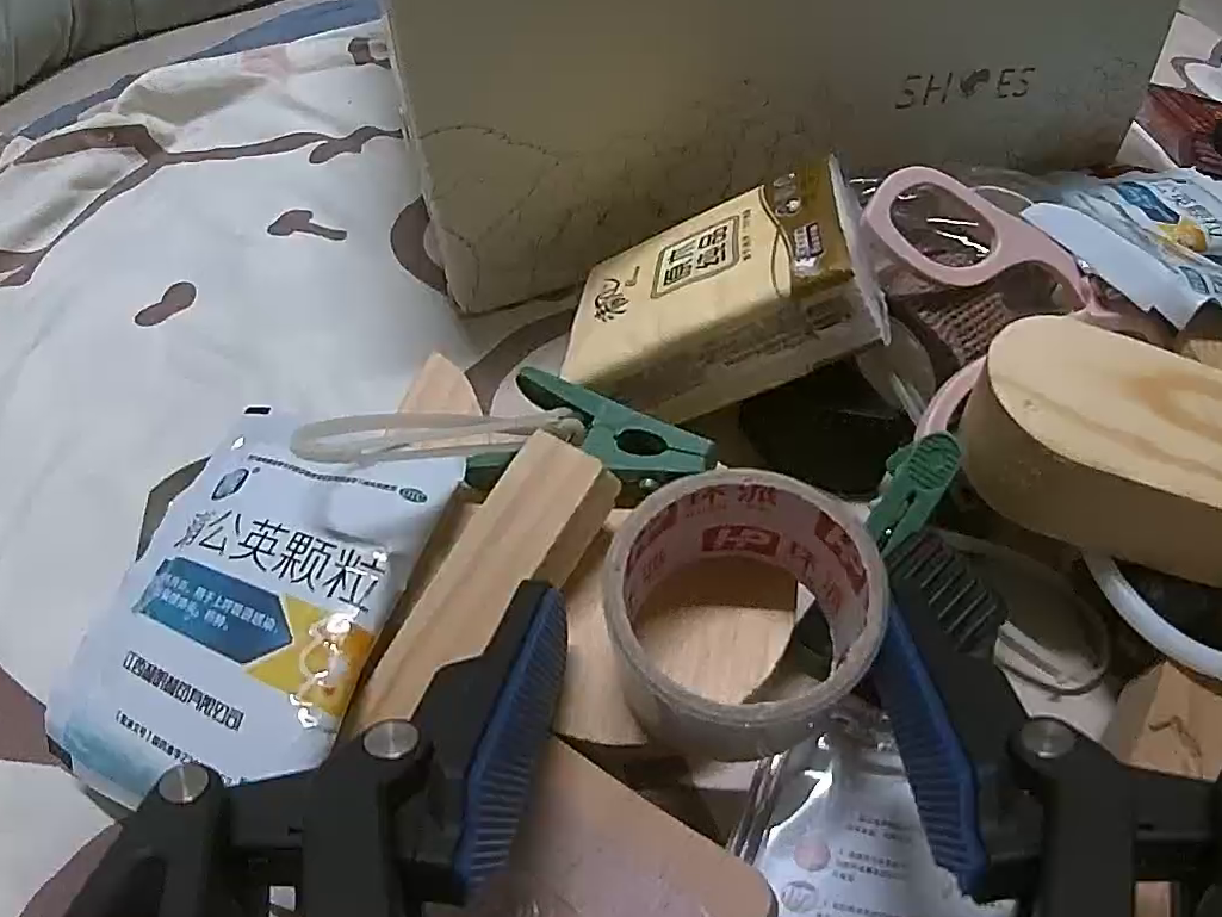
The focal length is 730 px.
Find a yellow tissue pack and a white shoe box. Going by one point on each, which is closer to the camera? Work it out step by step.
Yellow tissue pack: at (720, 289), depth ≈ 15.3 cm
White shoe box: at (780, 74), depth ≈ 19.1 cm
Compare the depths: 15.3 < 19.1
Closer to the camera: yellow tissue pack
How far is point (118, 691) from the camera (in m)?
0.097
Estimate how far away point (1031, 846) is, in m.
0.062
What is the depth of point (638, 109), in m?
0.182
